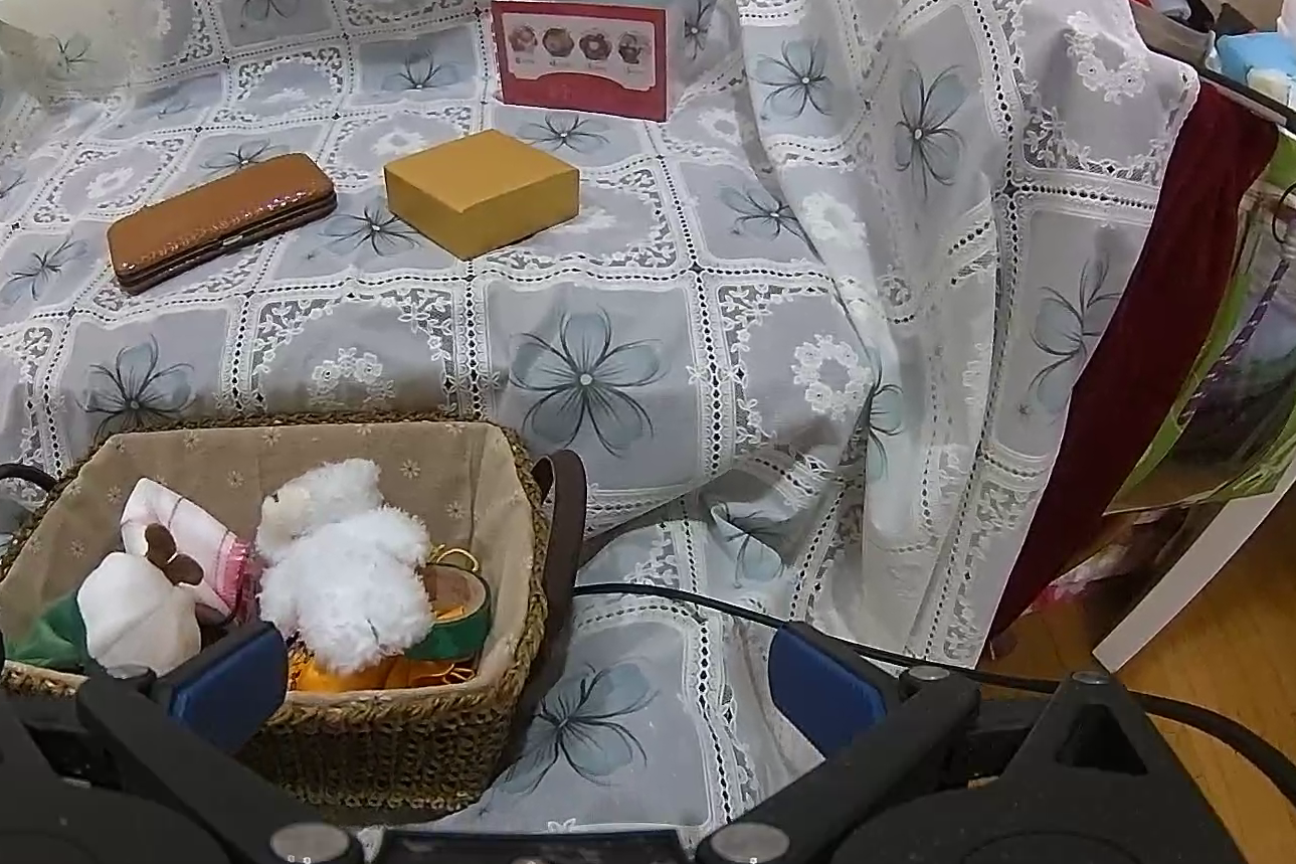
Q1. the yellow box located at (479, 193), width
Report lengths in millimeters.
A1. 100 mm

Q2. i need the depth for the white plush bear located at (340, 588)
Report lengths in millimeters.
A2. 266 mm

Q3. Which is the closer of the two, the yellow box located at (479, 193) or the woven basket located at (417, 751)?
A3. The woven basket

